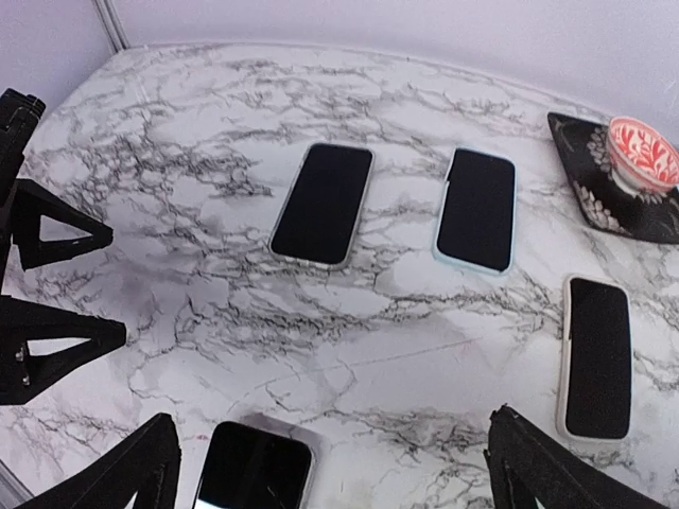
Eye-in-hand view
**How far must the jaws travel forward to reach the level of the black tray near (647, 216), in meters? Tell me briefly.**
0.240 metres along the approach axis.

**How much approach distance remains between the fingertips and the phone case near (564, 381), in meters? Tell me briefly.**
0.110 metres.

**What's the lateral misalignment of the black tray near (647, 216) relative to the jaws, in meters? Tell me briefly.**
It's 0.374 metres right.

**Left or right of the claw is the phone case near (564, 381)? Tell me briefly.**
I'm going with right.

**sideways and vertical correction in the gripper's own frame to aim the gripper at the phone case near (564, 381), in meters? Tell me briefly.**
Move the gripper 0.190 metres right and 0.113 metres down.

